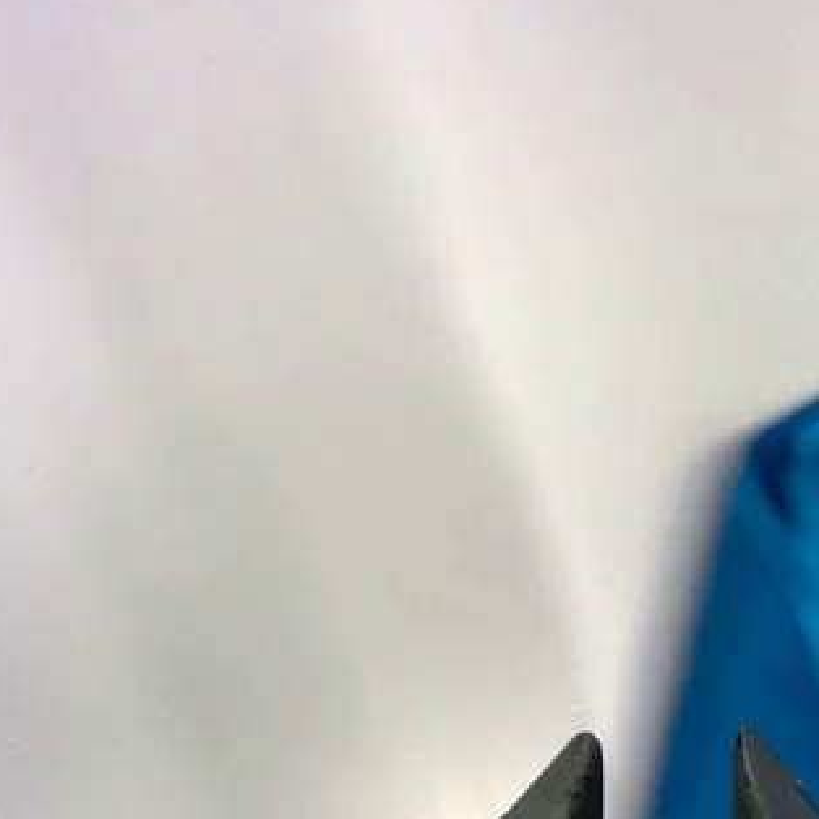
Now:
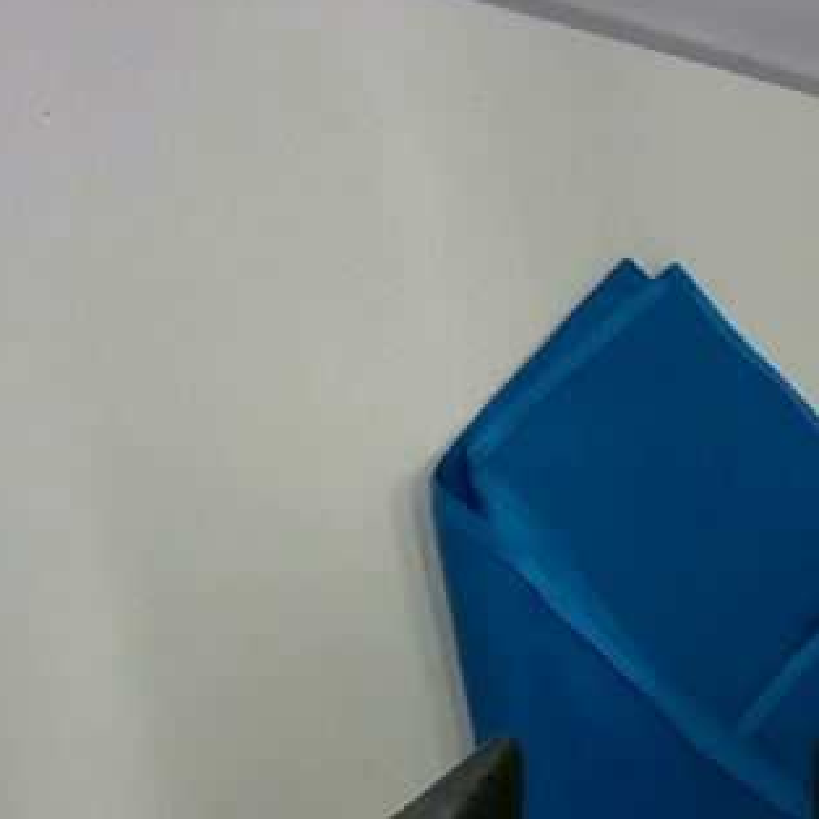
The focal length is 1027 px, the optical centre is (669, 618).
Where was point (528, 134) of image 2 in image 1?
out of view
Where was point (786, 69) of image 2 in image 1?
out of view
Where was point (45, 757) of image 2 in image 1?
out of view
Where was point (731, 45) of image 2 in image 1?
out of view
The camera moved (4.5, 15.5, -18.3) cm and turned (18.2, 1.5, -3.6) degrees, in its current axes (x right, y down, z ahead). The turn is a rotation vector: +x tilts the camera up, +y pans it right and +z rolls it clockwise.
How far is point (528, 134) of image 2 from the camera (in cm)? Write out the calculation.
In image 1: out of view, so can't triangulate
Depth by eye ≈ 48.5 cm
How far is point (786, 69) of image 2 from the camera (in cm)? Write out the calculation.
In image 1: out of view, so can't triangulate
Depth by eye ≈ 62.0 cm
